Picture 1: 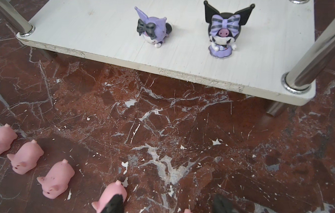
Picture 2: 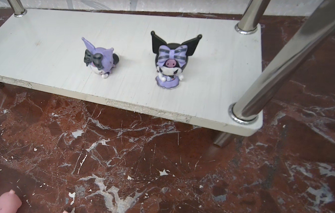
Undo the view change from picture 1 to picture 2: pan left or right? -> left
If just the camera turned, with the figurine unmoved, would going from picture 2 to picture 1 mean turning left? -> yes
